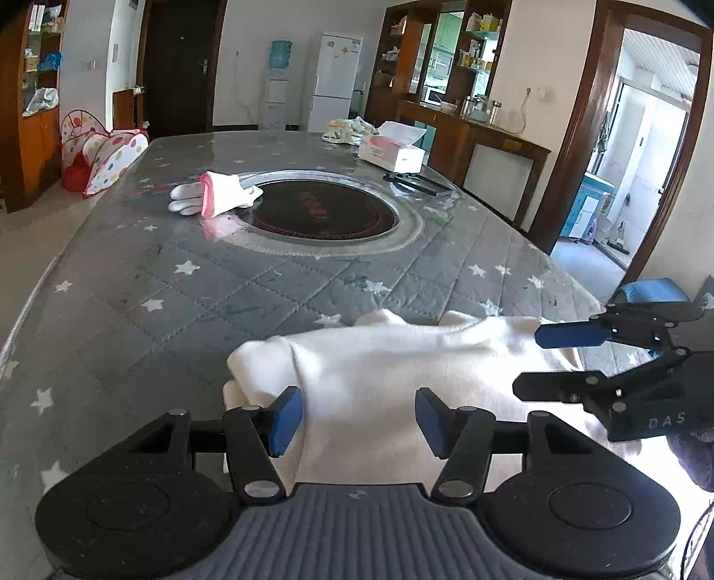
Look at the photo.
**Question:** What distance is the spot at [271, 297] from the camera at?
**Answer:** 0.273m

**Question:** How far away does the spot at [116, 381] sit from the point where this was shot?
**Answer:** 0.178m

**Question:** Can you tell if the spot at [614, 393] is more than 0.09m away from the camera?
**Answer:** Yes

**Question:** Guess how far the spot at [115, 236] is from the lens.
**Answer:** 0.310m

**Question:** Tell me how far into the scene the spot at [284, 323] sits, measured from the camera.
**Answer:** 0.251m

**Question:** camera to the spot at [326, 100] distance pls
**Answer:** 3.314m

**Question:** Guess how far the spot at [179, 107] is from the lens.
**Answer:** 3.110m

